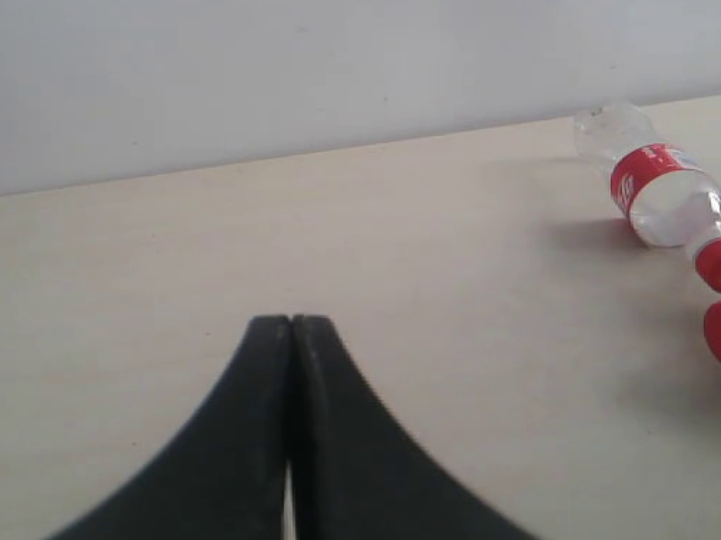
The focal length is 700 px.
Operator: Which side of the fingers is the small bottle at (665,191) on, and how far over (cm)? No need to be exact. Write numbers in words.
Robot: right twenty-five centimetres
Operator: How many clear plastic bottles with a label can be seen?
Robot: There is one clear plastic bottle with a label.
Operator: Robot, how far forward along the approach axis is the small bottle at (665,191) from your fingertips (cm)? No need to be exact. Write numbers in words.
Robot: thirty-five centimetres
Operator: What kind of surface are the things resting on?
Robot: They are resting on a flat, pale tan surface next to a light-coloured wall.
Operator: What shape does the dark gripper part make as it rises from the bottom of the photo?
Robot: Wedge-like, with a narrow top
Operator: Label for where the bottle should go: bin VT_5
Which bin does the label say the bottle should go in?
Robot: Bin VT_5
